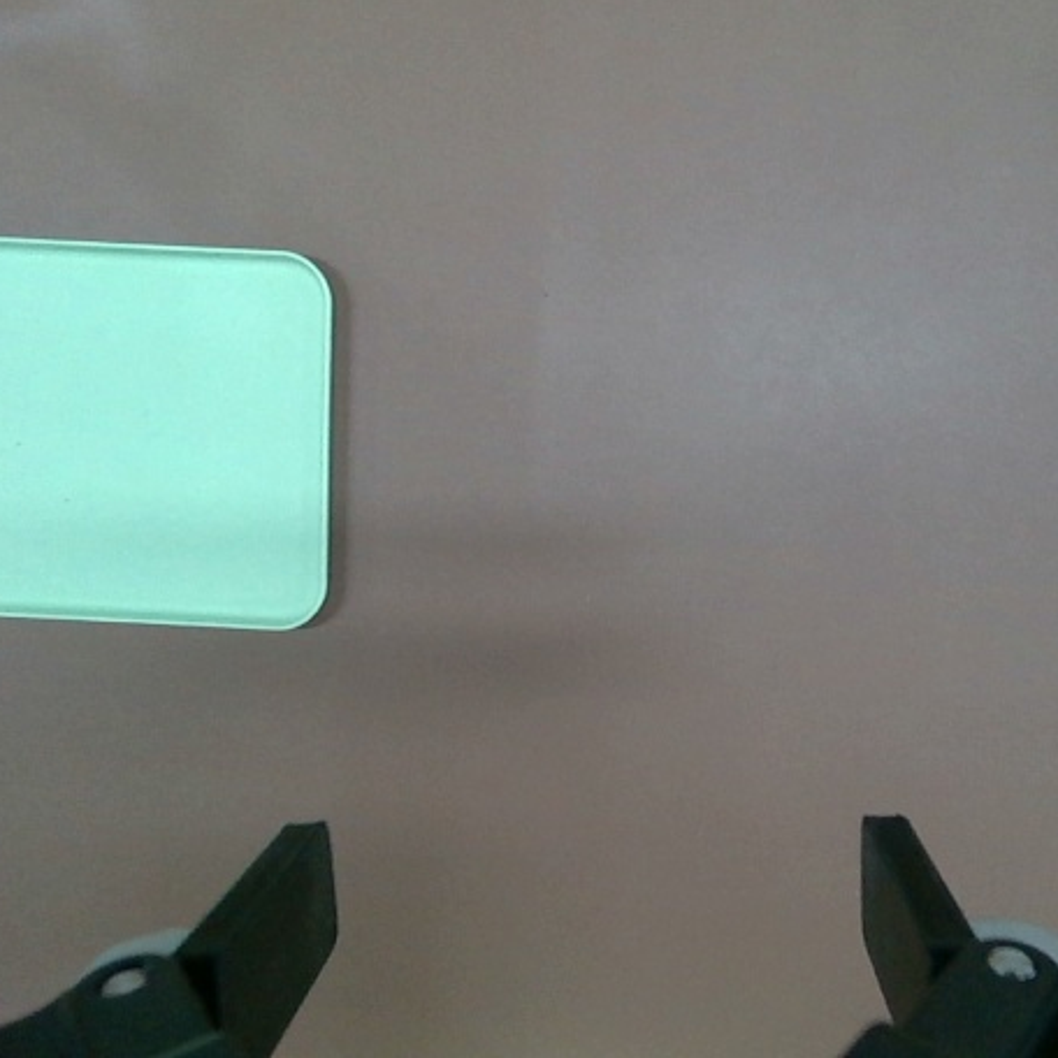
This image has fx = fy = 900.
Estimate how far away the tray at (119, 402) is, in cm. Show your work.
Real size: about 26.7 cm
Edge pixels: (108, 621), (126, 246)
Apparent size = sqrt((126 - 108)^2 + (621 - 246)^2) = 375 px
Distance = focal length * real size / apparent size = 900 * 26.7 / 375 = 64.1 cm
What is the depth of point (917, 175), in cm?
61.7
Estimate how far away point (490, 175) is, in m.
0.62
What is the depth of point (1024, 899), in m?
0.67
